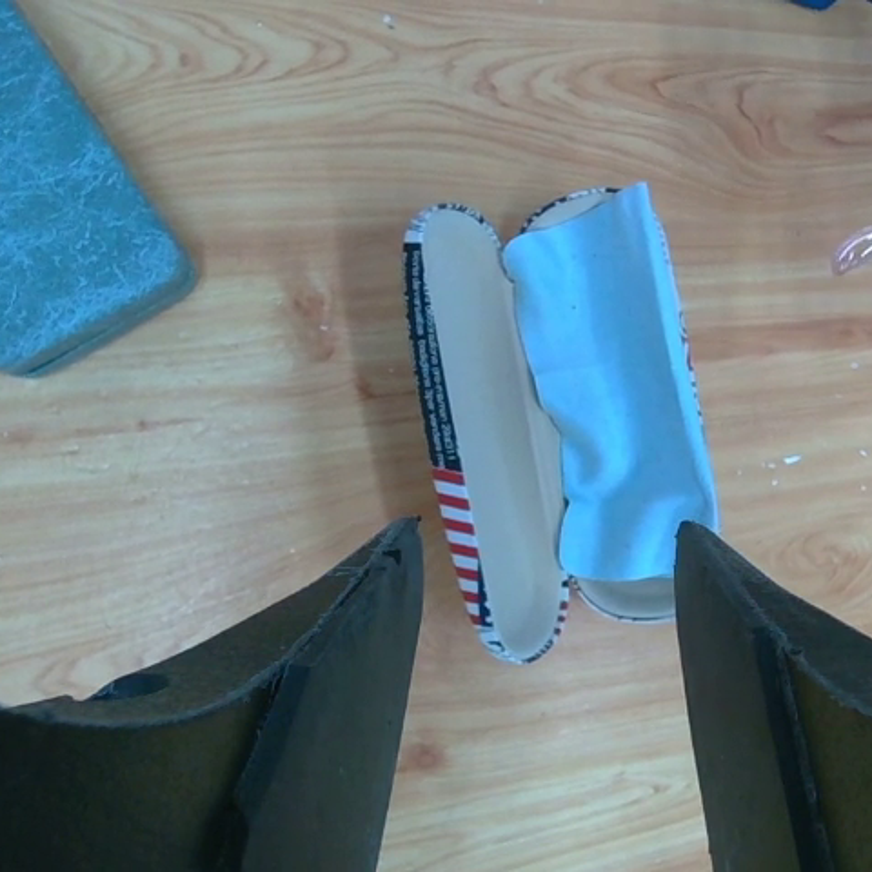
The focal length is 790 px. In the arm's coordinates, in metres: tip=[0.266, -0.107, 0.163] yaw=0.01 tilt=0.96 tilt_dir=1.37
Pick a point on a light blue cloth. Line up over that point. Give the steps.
Light blue cloth: pixel (589, 267)
Spot straight below the gripper: (450, 510)
Gap right in the picture ≈ 0.052 m
Gap up in the picture ≈ 0.087 m
Picture right, in the arm's axes = (cos(yaw), sin(yaw)) = (cos(0.01), sin(0.01)) = (1.000, 0.010)
Picture up, in the arm's axes = (-sin(yaw), cos(yaw)) = (-0.010, 1.000)
Move = gap right × picture right + gap up × picture up = 0.052 × (1.000, 0.010) + 0.087 × (-0.010, 1.000) = (0.051, 0.088) m
Target = tip + move = (0.266, -0.107) + (0.051, 0.088) = (0.317, -0.019) m
Length of the move = √(0.051² + 0.088²) = 0.102 m
Lined up before the move (within 0.02 m)? 0.102 ≥ 0.02, so no
